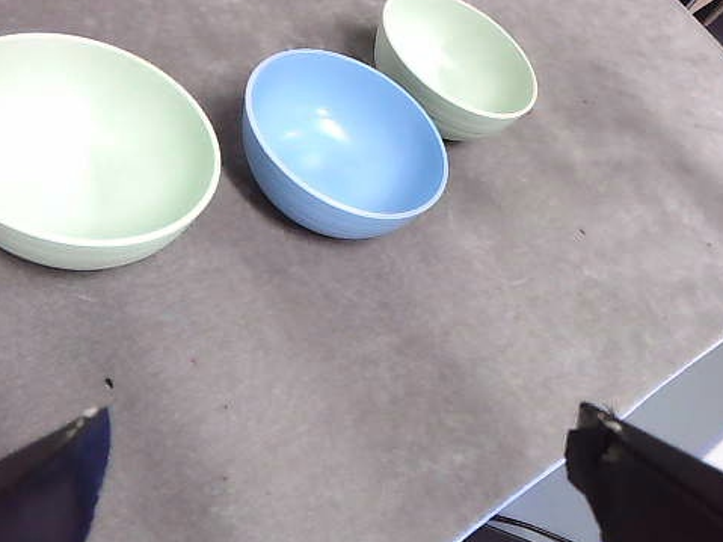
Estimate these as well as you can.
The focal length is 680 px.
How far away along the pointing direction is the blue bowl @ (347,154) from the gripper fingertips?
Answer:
36.8 cm.
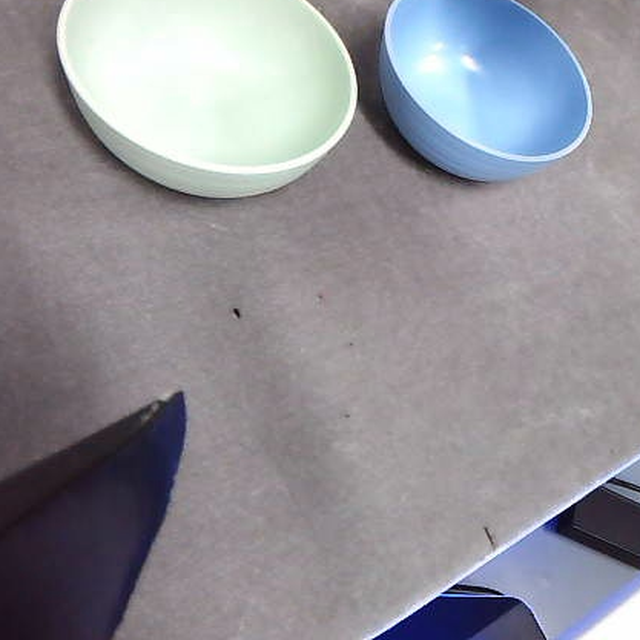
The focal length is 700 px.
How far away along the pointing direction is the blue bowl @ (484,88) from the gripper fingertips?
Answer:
36.8 cm.
